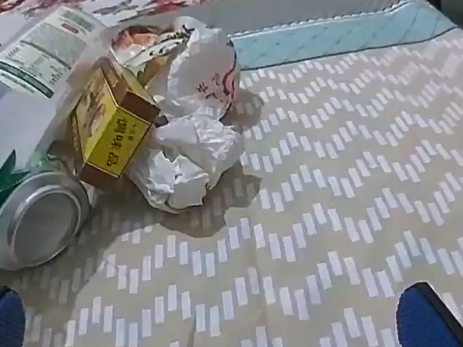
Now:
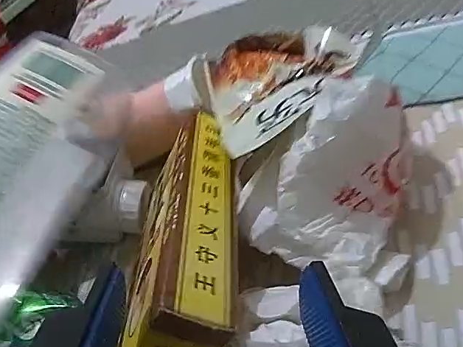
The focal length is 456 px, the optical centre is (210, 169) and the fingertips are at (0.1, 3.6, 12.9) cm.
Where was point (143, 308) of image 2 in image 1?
[106, 112]
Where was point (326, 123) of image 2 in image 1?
[197, 43]
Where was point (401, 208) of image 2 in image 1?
[233, 112]
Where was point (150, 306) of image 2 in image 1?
[114, 104]
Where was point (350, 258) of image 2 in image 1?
[207, 113]
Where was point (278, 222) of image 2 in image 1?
[167, 97]
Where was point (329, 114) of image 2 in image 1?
[198, 39]
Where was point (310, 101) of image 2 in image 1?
[184, 40]
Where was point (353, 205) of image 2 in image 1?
[206, 94]
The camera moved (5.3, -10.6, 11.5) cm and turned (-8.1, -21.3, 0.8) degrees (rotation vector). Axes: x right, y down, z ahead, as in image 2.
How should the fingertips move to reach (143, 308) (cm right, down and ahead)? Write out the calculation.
In image 1: (106, 112)
Lens distortion: small
Corrected for the turn = (106, 112) rotated by (8.1, 21.3, -0.8) degrees = (276, 46)
Disparity in y = 46 - 308 = -262 px
Pixels from centre = 46 - 169 = -123 px
Depth = (focal length * move down - pixels from centre * move ahead) / disparity = (456 * (-10.6) - (-123) * 11.5) / (-262) = (-4833.6 - (-1414.5)) / (-262) = -3419.1 / (-262) = 13.0 cm
Right of the camera ≈ -2.0 cm
Down from the camera ≈ 4.2 cm
Offset = (right, down, depth) - fingertips = (-2.0, 4.2, 13.0) - (0.1, 3.6, 12.9) = (-2.1, 0.6, 0.1) cm
Would the fingertips close on that exact spot? maybe
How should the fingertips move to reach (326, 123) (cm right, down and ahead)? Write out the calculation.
In image 1: (197, 43)
Lens distortion: small
Corrected for the turn = (197, 43) rotated by (8.1, 21.3, -0.8) degrees = (375, -42)
Disparity in y = -42 - 123 = -165 px
Pixels from centre = -42 - 169 = -211 px
Depth = (focal length * move down - pixels from centre * move ahead) / disparity = (456 * (-10.6) - (-211) * 11.5) / (-165) = (-4833.6 - (-2426.5)) / (-165) = -2407.1 / (-165) = 14.6 cm
Right of the camera = (x - centre x) * depth / focal length = (326 - 210) * 14.6 / 456 = 3.7 cm
Down from the camera = (y - centre y) * depth / focal length = (123 - 169) * 14.6 / 456 = -1.5 cm
Offset = (right, down, depth) - fingertips = (3.7, -1.5, 14.6) - (0.1, 3.6, 12.9) = (3.6, -5.1, 1.7) cm
Would the fingertips close on that exact spot? no
